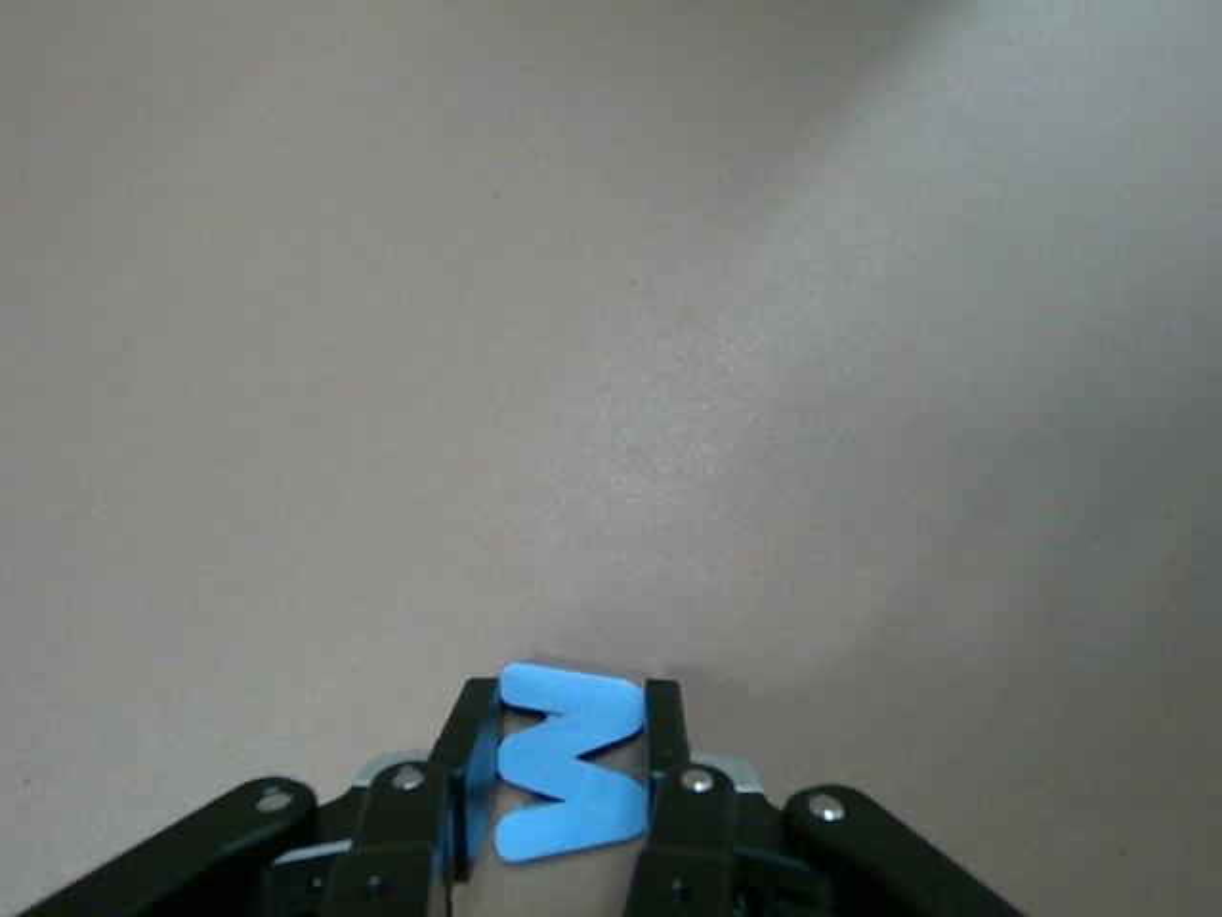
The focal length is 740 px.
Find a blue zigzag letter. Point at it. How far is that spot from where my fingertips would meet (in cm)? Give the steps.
Where the fingertips would meet: at (570, 746), depth ~ 16.4 cm
Blue zigzag letter: at (596, 711), depth ~ 15.5 cm
Forward = object depth - fingertip depth = 15.5 - 16.4 = -0.9 cm
Right of the fingertips ~ 0.6 cm
Down from the fingertips ~ -1.1 cm
Straight-line distance = sqrt(forward**2 + right**2 + down**2) = sqrt((-0.9)**2 + 0.6**2 + (-1.1)**2) = 1.5 cm
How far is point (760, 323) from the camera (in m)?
0.185
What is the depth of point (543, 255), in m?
0.192
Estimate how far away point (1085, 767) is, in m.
0.155
